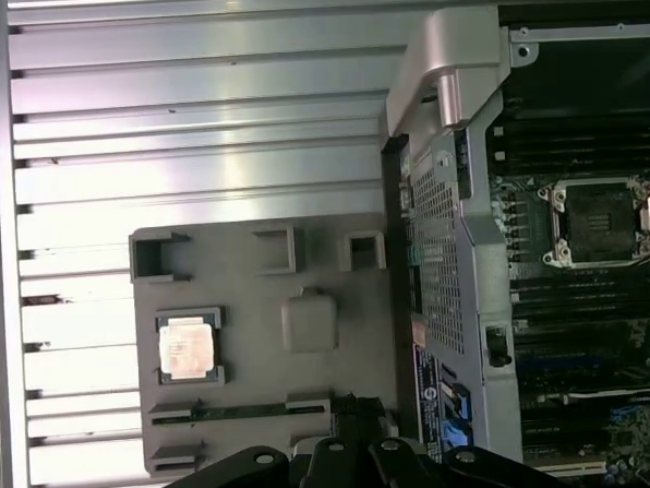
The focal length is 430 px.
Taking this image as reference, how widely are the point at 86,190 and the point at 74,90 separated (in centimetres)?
8.9

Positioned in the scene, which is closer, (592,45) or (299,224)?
(592,45)

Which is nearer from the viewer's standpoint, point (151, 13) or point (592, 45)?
point (592, 45)

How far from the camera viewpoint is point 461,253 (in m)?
0.224

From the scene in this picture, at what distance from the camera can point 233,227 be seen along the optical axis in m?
0.368

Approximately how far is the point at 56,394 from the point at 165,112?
26.0 centimetres

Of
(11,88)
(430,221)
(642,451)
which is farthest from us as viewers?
(11,88)

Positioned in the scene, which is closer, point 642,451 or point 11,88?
point 642,451

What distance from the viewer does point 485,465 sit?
10.7 cm

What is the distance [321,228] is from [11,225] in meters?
0.267

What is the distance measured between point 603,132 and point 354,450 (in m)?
0.372

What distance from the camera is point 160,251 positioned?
0.367 m

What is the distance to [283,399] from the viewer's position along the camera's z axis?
362 millimetres

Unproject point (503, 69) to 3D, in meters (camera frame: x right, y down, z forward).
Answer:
(0.090, -0.088, 0.215)

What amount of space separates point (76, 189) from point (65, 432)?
0.684 feet

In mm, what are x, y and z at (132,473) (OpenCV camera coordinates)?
(-164, 195, 363)

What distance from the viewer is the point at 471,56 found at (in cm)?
21.3

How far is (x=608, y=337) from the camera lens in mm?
357

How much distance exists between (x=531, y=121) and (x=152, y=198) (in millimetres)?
333

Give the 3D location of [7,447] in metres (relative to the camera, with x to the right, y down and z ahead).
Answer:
(-0.268, 0.171, 0.361)

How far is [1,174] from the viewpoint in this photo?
0.374 meters

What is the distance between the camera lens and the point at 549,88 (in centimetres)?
30.3

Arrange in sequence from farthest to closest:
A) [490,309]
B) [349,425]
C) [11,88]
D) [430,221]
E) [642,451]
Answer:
[11,88] → [642,451] → [430,221] → [490,309] → [349,425]
